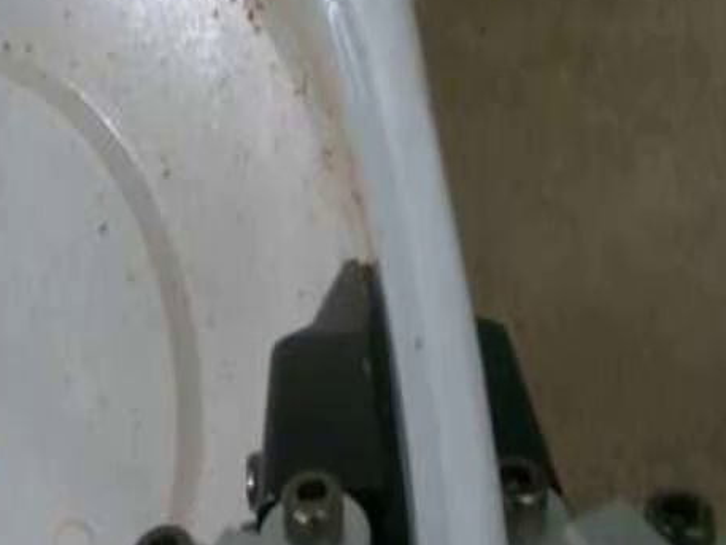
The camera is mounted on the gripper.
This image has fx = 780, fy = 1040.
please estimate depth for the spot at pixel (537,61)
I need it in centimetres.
64.7
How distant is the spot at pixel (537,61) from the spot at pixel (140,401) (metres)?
0.527
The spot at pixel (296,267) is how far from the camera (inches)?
6.9
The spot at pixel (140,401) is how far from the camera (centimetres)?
18.2
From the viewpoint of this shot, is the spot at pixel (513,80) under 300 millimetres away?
No.
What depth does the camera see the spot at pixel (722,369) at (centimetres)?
63.1
